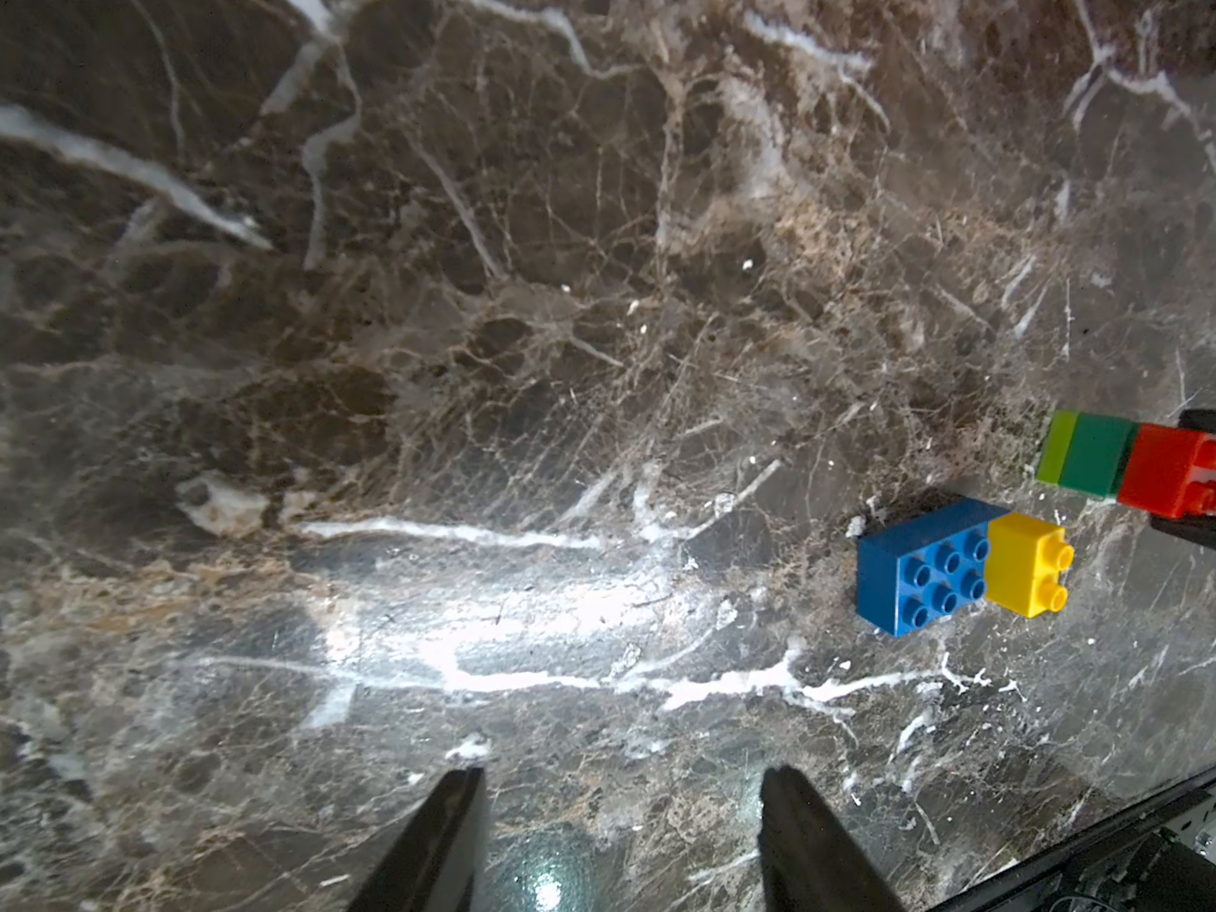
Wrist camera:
[request] For a vector drawn from the red studded plastic brick at (1183, 470) to the blue brick at (923, 560) in image coordinates, does its horizontal component point left or right?
[reply] left
[request] Supposing the image were spun a quarter turn four times, would the blue brick at (923, 560) lie to the right or left of the red studded plastic brick at (1183, 470)?
[reply] left
[request] Pushing the yellow brick at (1034, 553) from its right side in the image, would it travel toward the middle or the edge of the photo?
[reply] the middle
[request] Should a rope on the yellow brick at (1034, 553) be pulled leftwards to centre it in the frame?
[reply] yes
